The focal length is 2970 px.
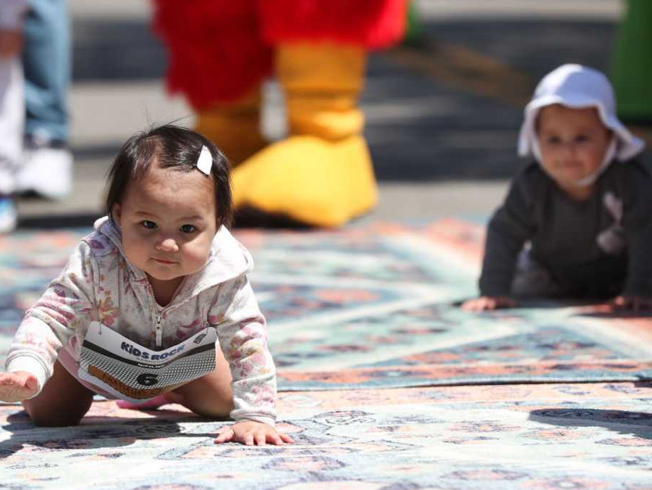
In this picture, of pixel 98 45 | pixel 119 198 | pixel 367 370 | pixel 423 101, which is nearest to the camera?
pixel 119 198

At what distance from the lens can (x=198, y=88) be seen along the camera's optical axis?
37.7 feet

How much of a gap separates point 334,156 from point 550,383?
4.79 m

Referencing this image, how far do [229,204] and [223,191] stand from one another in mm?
67

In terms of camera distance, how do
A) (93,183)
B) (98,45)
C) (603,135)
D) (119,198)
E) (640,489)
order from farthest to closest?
(98,45)
(93,183)
(603,135)
(119,198)
(640,489)

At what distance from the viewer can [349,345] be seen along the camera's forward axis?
24.0 ft

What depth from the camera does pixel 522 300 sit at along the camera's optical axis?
851 cm

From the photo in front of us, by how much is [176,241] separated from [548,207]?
3068 mm

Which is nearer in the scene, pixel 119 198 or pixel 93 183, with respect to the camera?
pixel 119 198

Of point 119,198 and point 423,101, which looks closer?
point 119,198

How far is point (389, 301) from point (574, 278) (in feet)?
1.77

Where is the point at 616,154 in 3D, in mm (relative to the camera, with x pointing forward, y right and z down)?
(8264, 808, -251)

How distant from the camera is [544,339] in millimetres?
7300

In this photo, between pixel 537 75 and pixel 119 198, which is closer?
pixel 119 198

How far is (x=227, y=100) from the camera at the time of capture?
11.6m

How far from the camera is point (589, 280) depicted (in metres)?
8.51

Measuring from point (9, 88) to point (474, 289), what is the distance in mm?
2769

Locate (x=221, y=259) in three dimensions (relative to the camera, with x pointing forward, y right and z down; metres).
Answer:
(5.64, -0.20, 0.03)

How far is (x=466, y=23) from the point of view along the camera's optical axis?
25.8 meters

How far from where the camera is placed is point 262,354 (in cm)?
559

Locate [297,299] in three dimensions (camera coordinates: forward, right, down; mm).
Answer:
(8499, -81, 154)

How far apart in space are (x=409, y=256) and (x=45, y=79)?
2968 millimetres

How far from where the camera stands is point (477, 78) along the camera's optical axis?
20136 mm
